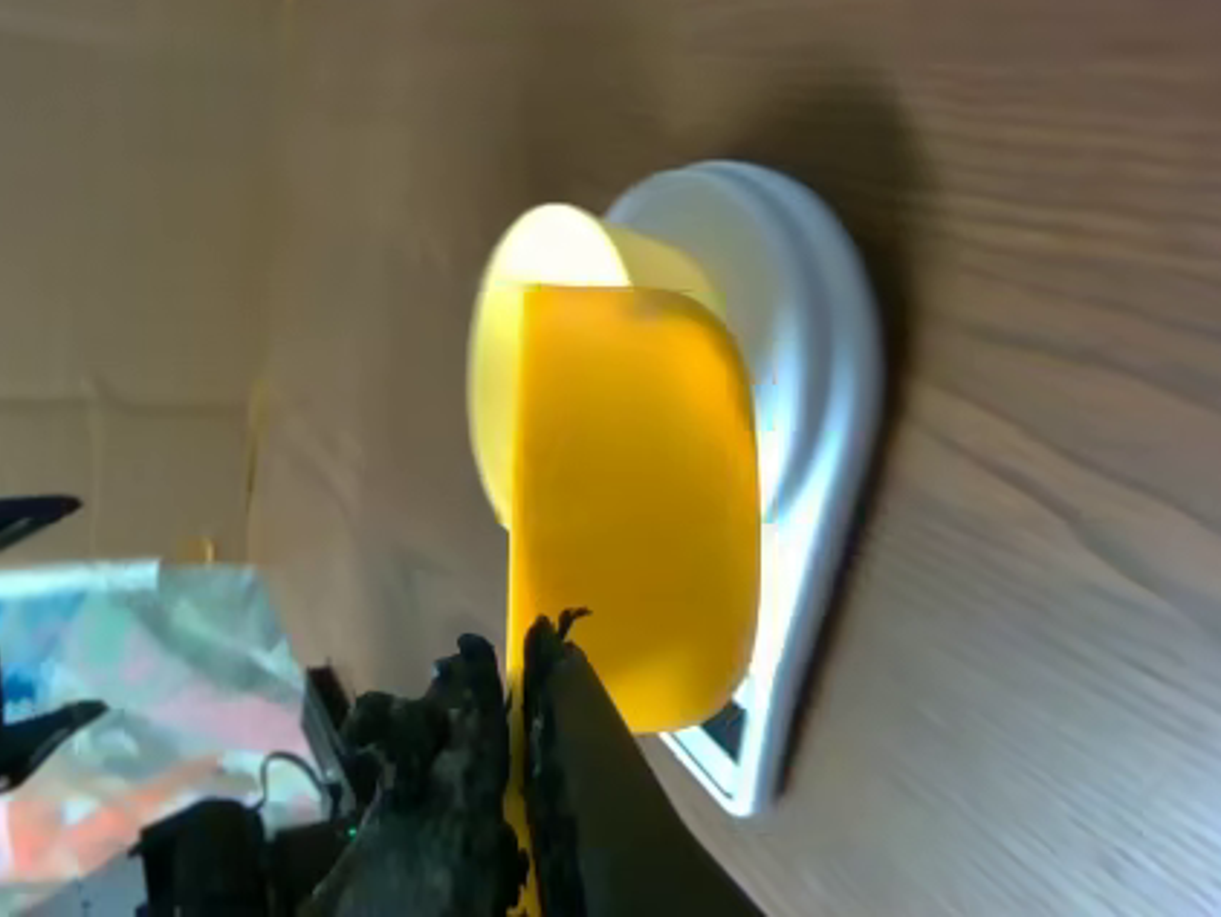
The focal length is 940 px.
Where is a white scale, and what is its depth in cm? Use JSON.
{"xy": [756, 227], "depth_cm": 30.0}
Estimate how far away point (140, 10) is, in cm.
96.2
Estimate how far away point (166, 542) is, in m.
1.13
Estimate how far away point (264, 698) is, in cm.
124.7
